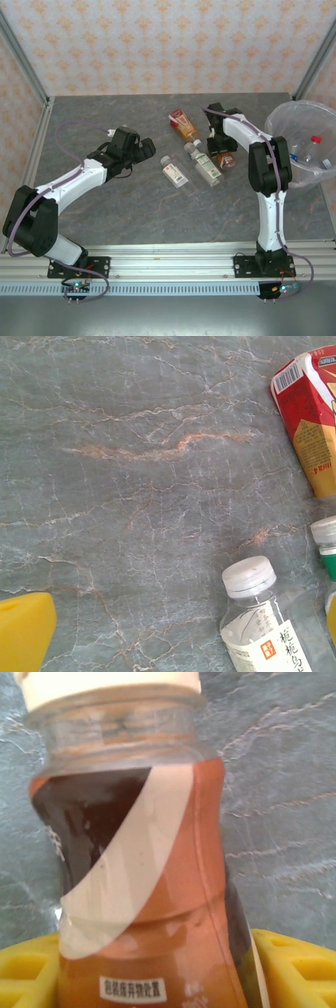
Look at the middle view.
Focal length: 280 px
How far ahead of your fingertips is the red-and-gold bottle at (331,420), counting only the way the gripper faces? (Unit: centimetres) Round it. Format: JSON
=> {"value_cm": 19}
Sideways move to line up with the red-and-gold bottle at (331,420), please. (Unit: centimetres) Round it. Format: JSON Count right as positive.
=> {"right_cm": 13}
